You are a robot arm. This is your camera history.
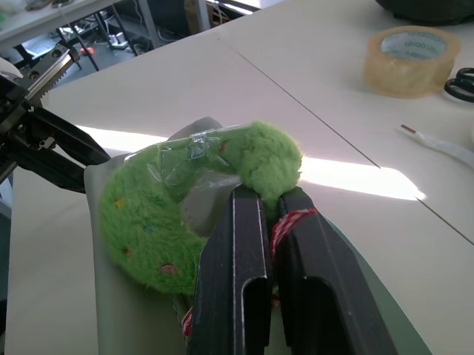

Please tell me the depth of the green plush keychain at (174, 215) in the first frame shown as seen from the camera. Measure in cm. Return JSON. {"value_cm": 10.4}
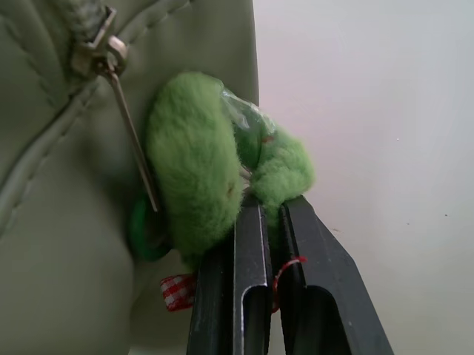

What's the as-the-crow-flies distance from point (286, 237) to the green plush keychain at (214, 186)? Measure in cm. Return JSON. {"value_cm": 2.0}
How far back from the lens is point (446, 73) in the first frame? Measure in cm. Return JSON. {"value_cm": 34.5}
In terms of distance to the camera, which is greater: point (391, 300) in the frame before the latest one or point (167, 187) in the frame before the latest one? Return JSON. {"value": "point (167, 187) in the frame before the latest one"}
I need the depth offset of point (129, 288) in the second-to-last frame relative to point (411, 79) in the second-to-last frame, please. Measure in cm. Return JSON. {"value_cm": -24.0}
